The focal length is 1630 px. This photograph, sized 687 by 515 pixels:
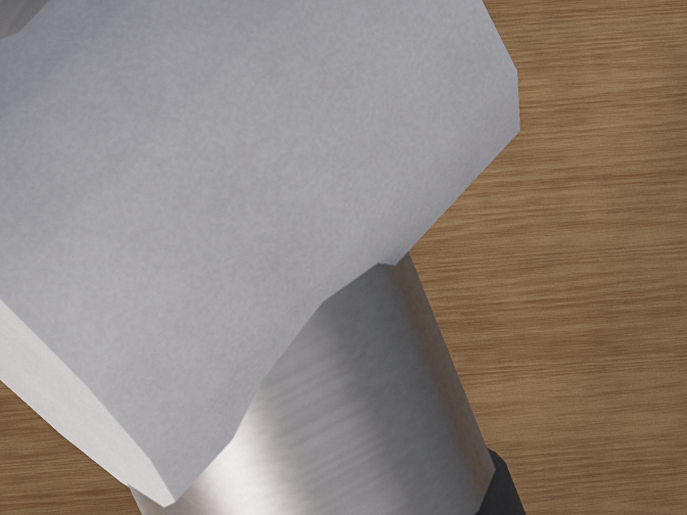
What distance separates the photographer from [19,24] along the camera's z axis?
0.23 meters

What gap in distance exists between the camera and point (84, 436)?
264mm

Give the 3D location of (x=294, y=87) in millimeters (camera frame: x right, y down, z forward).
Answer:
(-7, -24, 232)

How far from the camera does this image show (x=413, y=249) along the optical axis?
30.40 inches

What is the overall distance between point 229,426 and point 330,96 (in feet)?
0.17

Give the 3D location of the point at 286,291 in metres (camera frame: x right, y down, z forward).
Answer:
(-0.008, 0.005, 0.237)

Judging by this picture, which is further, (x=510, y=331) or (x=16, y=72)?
(x=510, y=331)

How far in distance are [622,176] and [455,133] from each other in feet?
1.82

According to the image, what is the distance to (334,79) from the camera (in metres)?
0.23

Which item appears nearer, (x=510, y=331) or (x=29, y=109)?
(x=29, y=109)

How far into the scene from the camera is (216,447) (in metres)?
0.24

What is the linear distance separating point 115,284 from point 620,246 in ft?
1.91

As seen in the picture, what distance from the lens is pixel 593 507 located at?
734mm

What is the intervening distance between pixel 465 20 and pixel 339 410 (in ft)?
0.20

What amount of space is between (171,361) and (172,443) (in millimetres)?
13

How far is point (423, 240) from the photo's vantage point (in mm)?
774

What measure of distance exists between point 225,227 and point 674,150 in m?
0.60

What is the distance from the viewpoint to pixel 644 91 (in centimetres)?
80.8

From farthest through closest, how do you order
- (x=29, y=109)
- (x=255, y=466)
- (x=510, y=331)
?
(x=510, y=331)
(x=255, y=466)
(x=29, y=109)

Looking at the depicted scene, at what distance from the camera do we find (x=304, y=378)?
0.25m

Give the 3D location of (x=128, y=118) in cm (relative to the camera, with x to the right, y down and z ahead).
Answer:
(-3.0, -1.9, 22.5)

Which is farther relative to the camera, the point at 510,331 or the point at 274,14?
the point at 510,331

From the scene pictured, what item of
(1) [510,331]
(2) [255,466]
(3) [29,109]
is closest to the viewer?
(3) [29,109]
